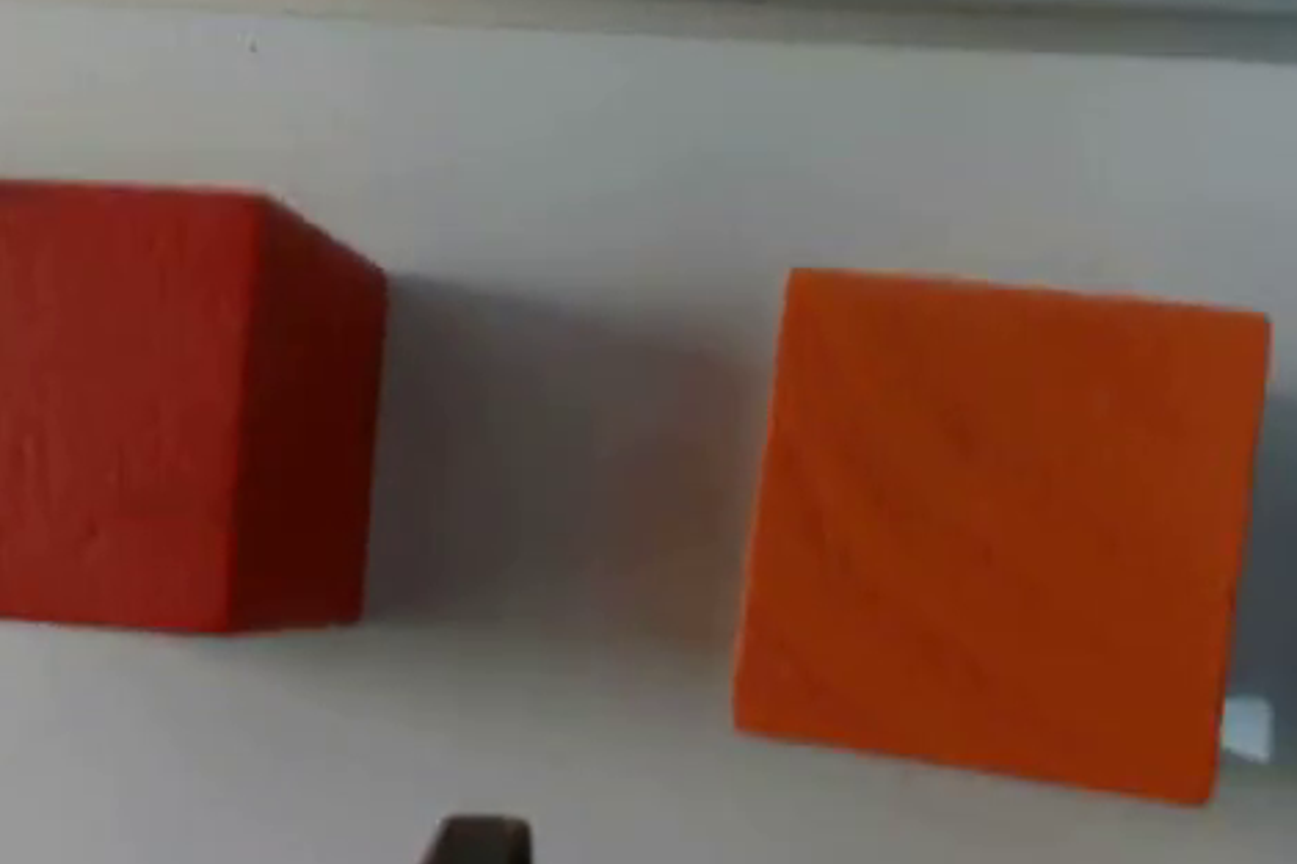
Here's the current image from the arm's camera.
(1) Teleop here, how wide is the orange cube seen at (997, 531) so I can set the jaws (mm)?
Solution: 48 millimeters
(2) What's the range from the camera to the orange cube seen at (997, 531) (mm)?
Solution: 173 millimeters
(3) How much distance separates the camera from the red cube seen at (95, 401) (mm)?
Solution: 195 millimeters
